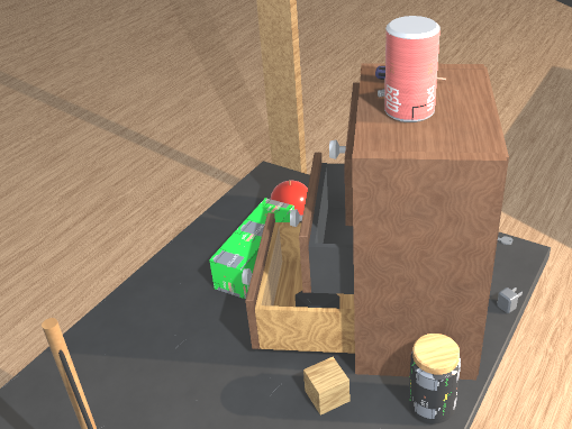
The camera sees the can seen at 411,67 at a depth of 0.82m.
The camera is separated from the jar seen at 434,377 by 0.91m.
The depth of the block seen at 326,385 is 0.98m.
